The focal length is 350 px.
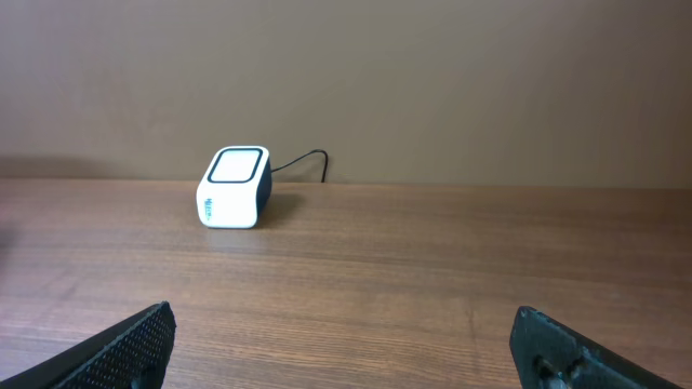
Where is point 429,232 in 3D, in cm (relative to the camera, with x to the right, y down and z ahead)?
(11.9, 5.3, 47.7)

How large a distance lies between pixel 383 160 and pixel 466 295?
30.5cm

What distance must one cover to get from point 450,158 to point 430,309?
317 mm

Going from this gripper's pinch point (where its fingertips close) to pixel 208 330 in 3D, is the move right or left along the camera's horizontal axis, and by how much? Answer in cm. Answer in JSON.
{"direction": "left", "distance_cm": 13.0}

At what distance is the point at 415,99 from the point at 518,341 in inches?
20.19

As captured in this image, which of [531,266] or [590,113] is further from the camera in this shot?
[590,113]

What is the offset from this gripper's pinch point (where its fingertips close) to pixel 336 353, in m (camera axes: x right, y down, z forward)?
(-0.005, 0.106, 0.213)

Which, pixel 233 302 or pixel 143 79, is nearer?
pixel 233 302

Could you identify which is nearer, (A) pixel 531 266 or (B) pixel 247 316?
(B) pixel 247 316

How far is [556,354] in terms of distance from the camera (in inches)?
2.95

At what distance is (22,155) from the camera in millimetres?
731

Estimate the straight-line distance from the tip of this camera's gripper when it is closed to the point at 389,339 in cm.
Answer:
25.0

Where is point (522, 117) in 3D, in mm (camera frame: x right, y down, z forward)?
(284, -120, 549)

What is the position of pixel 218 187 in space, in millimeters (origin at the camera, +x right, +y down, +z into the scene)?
(-175, -9, 497)

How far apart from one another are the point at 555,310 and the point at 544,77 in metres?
0.352

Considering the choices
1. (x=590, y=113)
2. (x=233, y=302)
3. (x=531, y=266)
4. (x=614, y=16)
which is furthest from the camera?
(x=590, y=113)

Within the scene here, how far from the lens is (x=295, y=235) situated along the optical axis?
0.490 meters

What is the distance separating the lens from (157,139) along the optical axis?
0.666 meters

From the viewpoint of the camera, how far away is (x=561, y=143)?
55.8 centimetres

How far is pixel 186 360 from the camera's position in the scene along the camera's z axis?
307mm

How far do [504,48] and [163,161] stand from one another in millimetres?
633

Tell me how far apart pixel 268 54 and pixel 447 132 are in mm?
317

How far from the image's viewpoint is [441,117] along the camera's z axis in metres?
0.569

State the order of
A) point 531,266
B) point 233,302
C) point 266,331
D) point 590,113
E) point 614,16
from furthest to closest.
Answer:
point 590,113 → point 614,16 → point 531,266 → point 233,302 → point 266,331

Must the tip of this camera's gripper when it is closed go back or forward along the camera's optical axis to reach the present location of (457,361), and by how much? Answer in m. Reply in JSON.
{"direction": "forward", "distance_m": 0.201}

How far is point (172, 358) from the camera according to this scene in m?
0.310

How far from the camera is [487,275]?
0.393m
